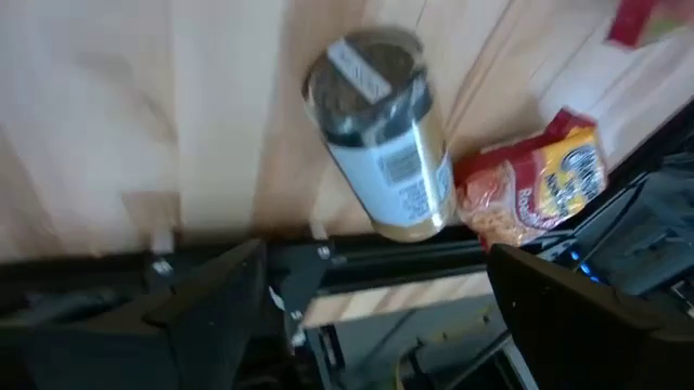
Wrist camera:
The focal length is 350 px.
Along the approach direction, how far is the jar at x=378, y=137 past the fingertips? roughly 50 mm
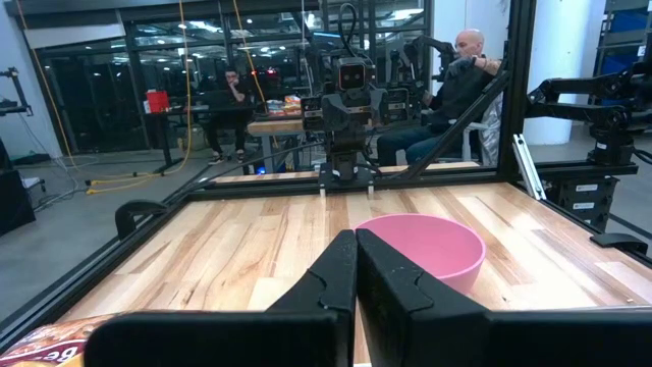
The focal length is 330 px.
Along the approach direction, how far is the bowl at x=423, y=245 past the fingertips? roughly 273 mm
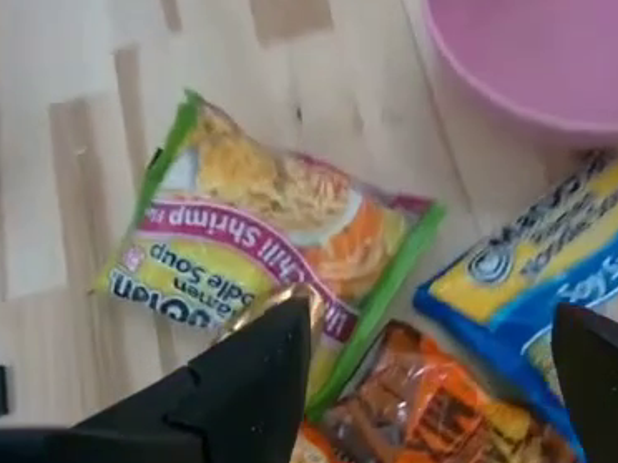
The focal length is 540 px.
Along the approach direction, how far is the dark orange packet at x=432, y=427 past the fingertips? roughly 99 mm
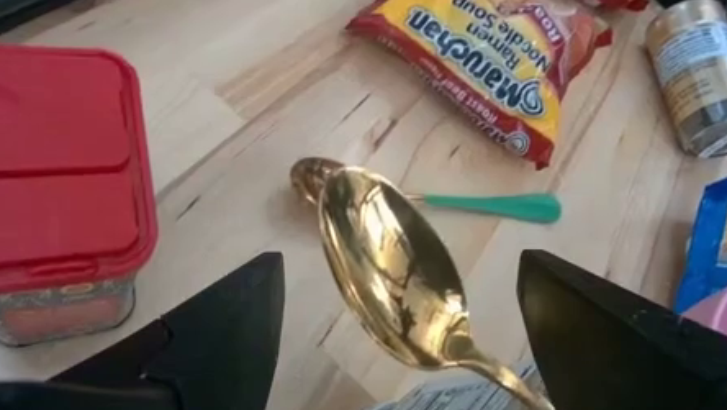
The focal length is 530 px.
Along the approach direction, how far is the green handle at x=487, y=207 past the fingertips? roughly 176 mm
